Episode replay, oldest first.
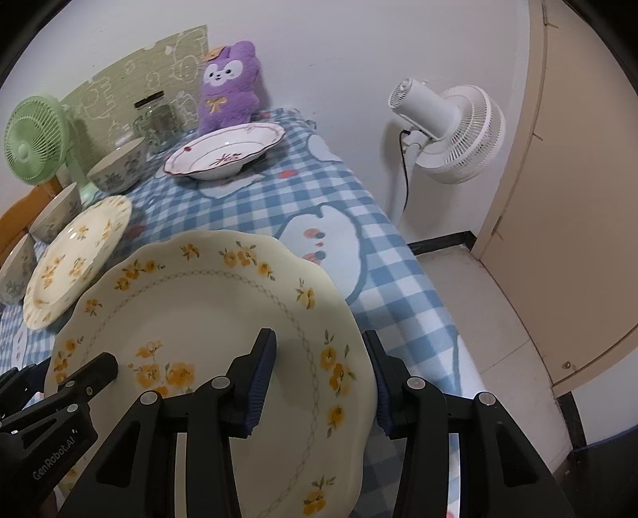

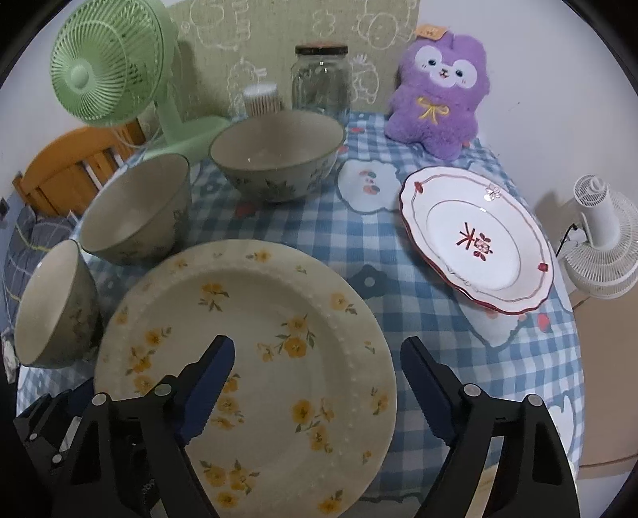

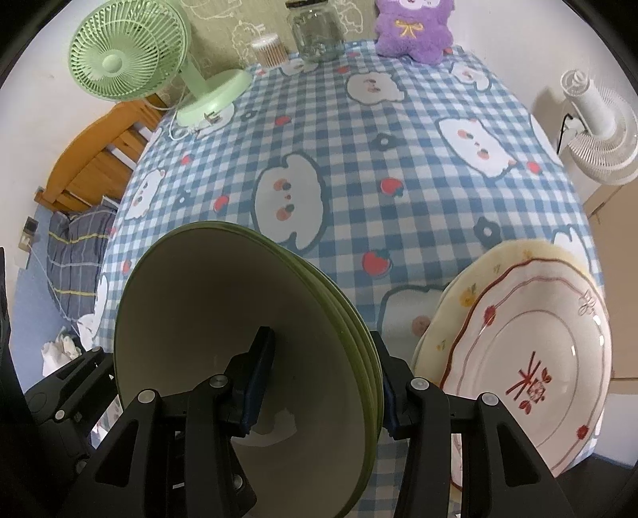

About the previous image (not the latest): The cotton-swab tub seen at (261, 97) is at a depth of 28.7 centimetres.
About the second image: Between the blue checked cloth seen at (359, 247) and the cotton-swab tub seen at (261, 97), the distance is 27.6 centimetres.
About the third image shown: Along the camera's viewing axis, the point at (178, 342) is 11.7 centimetres out.
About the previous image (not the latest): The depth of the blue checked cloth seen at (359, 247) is 20.8 centimetres.
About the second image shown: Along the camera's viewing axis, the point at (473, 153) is 30.9 centimetres out.
